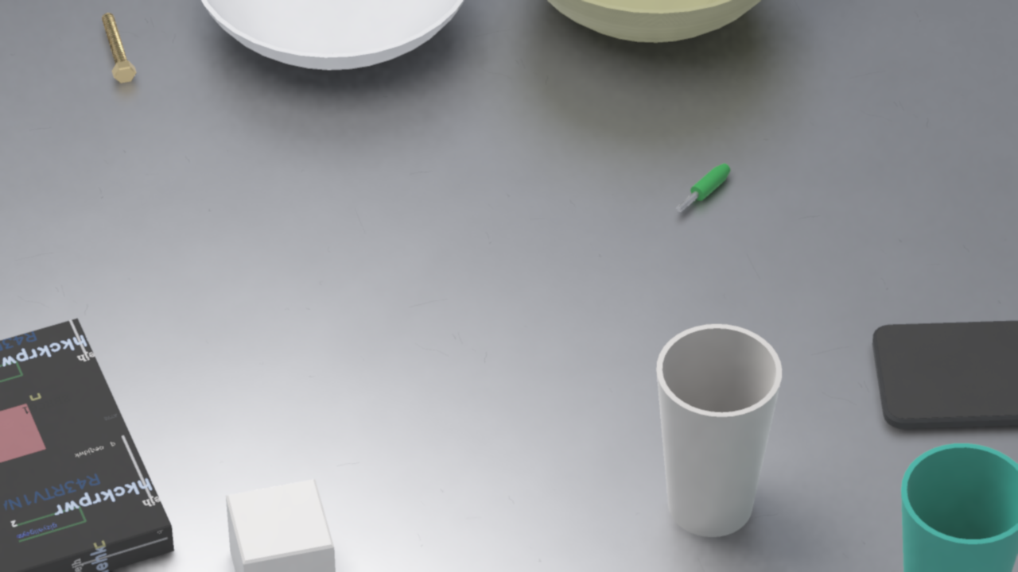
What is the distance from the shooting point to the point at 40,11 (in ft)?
7.735

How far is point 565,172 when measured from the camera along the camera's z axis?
2260mm

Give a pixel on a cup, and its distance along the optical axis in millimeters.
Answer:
(715, 423), 1982 millimeters

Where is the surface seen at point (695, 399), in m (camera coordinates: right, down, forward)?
(0.102, 0.062, 2.053)

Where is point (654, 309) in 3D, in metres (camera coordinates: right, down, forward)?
(0.084, 0.014, 2.183)

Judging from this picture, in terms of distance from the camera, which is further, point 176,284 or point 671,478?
point 176,284

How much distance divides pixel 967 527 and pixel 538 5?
0.521m

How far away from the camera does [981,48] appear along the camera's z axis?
233.8 cm

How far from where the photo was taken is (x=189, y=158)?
226.7cm

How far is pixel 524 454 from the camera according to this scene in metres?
2.105

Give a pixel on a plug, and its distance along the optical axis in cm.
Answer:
[706, 185], 224.0 cm

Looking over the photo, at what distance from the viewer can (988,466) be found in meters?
1.976

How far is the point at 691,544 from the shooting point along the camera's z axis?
2.061m

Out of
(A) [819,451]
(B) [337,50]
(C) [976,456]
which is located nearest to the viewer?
(C) [976,456]

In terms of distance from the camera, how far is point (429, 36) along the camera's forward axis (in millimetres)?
2290

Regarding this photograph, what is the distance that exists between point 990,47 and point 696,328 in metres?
0.413

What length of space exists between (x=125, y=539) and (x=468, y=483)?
0.644 feet

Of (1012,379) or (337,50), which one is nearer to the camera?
(1012,379)

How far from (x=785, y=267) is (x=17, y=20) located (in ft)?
1.695
